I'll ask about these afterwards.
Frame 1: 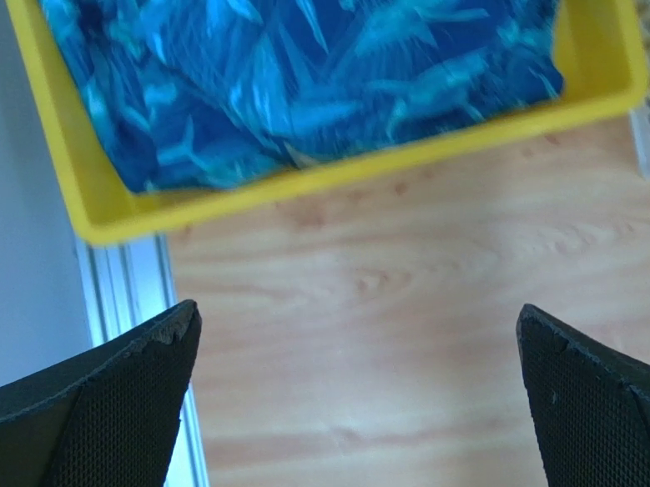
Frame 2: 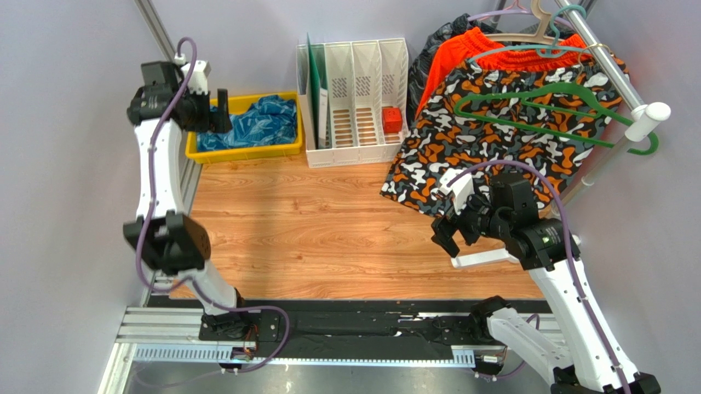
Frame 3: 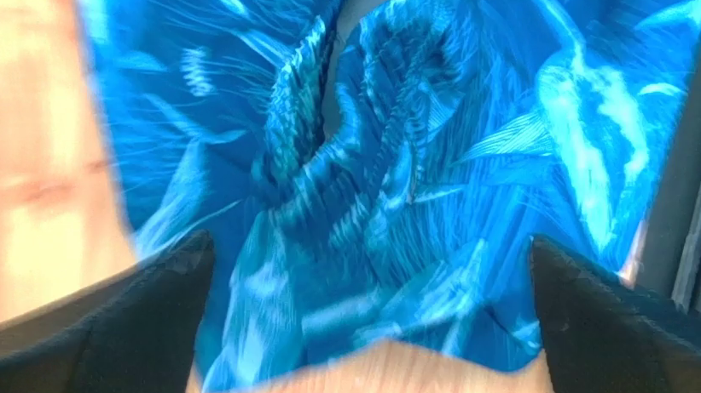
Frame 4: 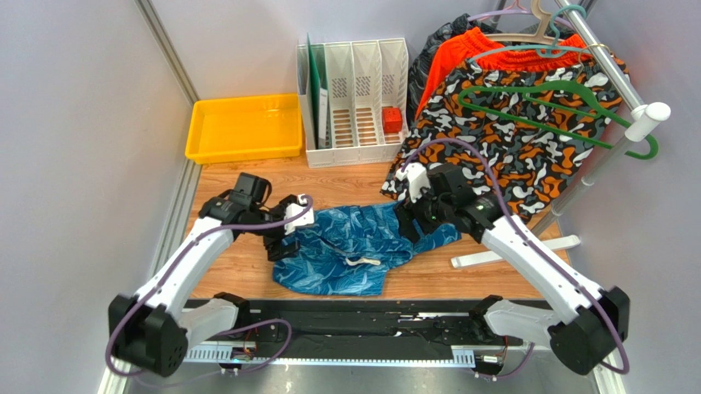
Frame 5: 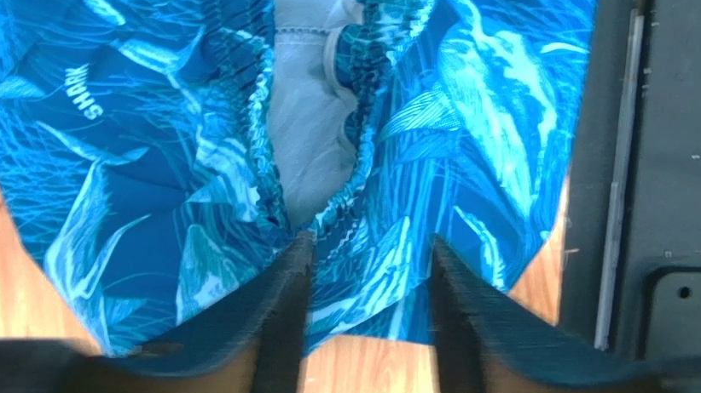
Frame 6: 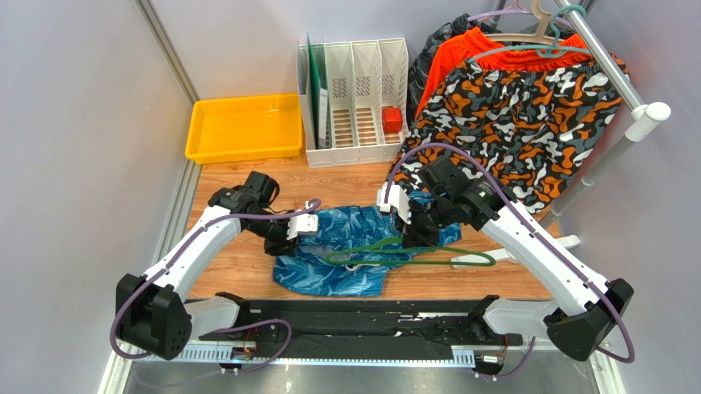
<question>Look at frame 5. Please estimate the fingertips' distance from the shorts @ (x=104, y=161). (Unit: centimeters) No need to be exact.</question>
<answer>13 cm.</answer>
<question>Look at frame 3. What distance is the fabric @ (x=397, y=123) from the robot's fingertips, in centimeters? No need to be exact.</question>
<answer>5 cm.</answer>
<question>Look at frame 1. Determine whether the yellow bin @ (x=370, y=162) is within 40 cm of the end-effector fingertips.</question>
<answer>Yes.</answer>
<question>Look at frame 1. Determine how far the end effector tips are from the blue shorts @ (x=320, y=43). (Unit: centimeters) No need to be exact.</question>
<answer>24 cm.</answer>
